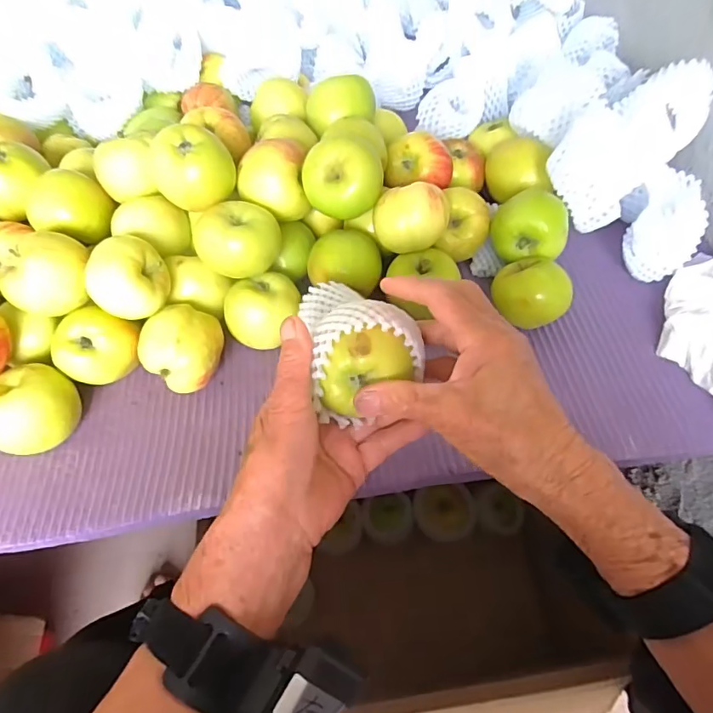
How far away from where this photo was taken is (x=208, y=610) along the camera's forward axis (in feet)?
0.756

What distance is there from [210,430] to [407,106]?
1.478 ft

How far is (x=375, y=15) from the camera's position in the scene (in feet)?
2.136

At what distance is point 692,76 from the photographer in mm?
435

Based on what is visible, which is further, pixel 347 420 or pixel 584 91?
pixel 584 91

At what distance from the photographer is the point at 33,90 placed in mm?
550

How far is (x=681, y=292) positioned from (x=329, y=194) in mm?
307

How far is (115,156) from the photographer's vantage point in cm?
39.8

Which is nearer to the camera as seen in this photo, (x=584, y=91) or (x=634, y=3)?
(x=584, y=91)

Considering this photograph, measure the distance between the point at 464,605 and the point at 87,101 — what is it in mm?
817

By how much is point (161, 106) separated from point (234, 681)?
0.579m

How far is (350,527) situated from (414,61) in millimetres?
630

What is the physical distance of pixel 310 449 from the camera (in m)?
0.261

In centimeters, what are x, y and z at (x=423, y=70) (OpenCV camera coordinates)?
(8.0, -34.5, 59.8)

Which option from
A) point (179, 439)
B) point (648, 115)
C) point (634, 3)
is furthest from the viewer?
point (634, 3)

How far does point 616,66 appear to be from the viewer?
21.02 inches

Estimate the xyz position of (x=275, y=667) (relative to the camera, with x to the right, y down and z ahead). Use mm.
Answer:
(-39, 150, 239)

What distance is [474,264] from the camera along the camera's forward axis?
18.31 inches

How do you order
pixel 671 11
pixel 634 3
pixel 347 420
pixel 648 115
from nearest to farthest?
pixel 347 420
pixel 648 115
pixel 671 11
pixel 634 3

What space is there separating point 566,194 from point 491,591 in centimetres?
58.8

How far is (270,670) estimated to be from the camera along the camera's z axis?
23.8 centimetres

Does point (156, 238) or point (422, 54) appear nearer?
point (156, 238)

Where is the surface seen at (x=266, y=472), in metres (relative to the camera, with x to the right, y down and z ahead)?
(-0.044, 0.057, 0.244)
